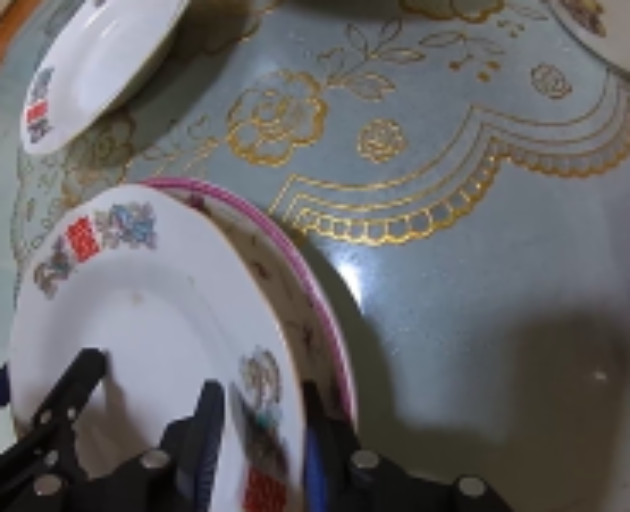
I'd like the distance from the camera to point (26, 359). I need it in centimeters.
approximately 16.5 centimetres
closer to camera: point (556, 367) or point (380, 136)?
point (556, 367)
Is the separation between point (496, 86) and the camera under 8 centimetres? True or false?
false
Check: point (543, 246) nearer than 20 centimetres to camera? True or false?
true
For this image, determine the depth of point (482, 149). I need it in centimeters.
approximately 14.6 centimetres
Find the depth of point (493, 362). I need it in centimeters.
approximately 13.1 centimetres
